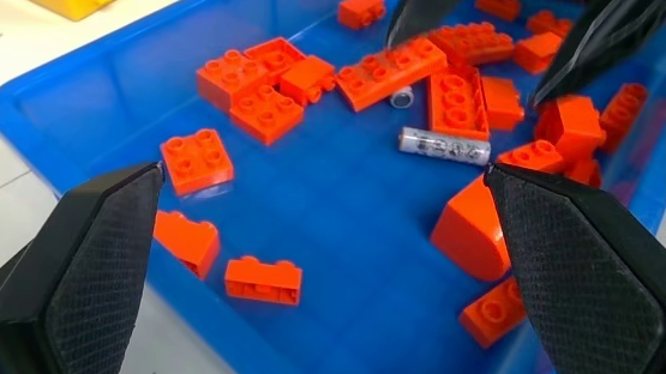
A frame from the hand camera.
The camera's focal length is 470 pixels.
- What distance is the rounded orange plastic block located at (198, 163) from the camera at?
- Around 238 mm.
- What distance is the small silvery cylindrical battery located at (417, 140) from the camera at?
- Around 248 mm.
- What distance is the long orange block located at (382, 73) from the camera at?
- Around 277 mm.
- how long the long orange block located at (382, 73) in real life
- It's 61 mm long.
